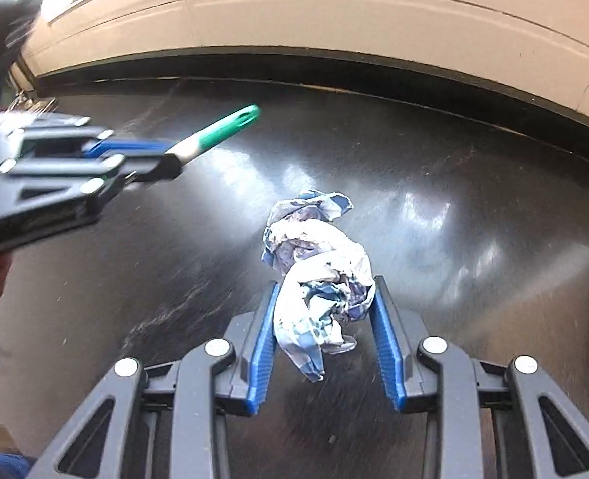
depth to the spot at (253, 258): 21.7 centimetres
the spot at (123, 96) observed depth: 38.5 centimetres
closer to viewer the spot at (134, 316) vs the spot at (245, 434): The spot at (245, 434)
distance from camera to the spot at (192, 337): 19.6 centimetres
